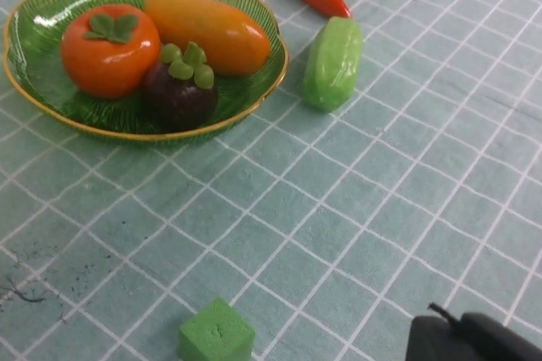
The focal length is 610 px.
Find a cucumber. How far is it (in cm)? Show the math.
Position in the image: (338, 43)
Opposite edges: (308, 59), (356, 69)
Size in pixels = √((356 − 308)² + (69 − 59)²) = 49 px
Physical size ≈ 4.6 cm
Distance = focal length × physical size / size in pixels = 610 × 4.6 / 49 = 57.3 cm
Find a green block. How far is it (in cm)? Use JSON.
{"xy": [217, 336], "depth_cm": 37.5}
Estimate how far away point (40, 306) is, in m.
0.422
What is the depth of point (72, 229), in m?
0.468
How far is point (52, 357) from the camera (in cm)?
39.8
